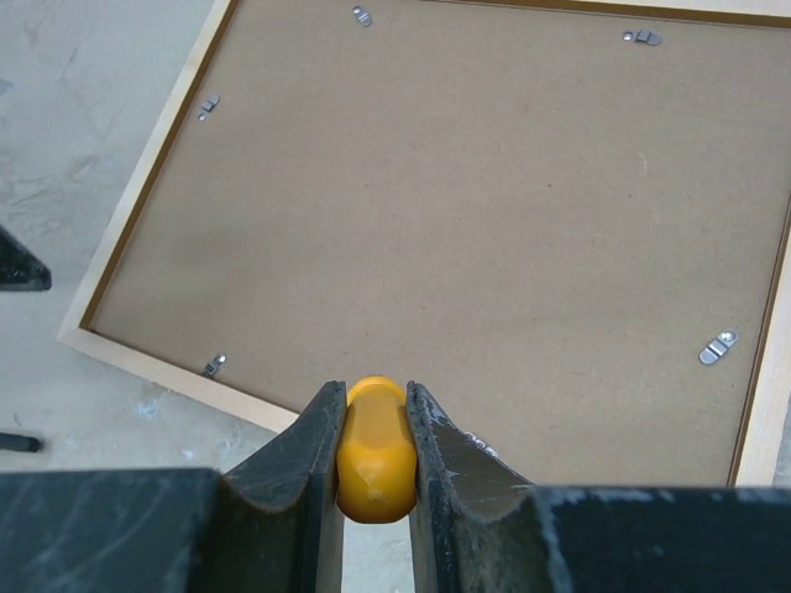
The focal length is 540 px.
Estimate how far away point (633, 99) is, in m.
0.327
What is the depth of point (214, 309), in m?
0.368
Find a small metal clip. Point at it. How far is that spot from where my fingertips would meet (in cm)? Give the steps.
Where the fingertips would meet: pixel (378, 399), depth ≈ 14.8 cm
Small metal clip: pixel (723, 342), depth ≈ 27.8 cm
Ahead = object depth - fingertip depth = 27.8 - 14.8 = 13.0 cm
Right of the fingertips ≈ 17.8 cm
Down from the fingertips ≈ -0.6 cm
Distance = √(ahead² + right² + down²) = √(13.0² + 17.8² + (-0.6)²) = 22.0 cm
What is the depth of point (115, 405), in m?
0.372
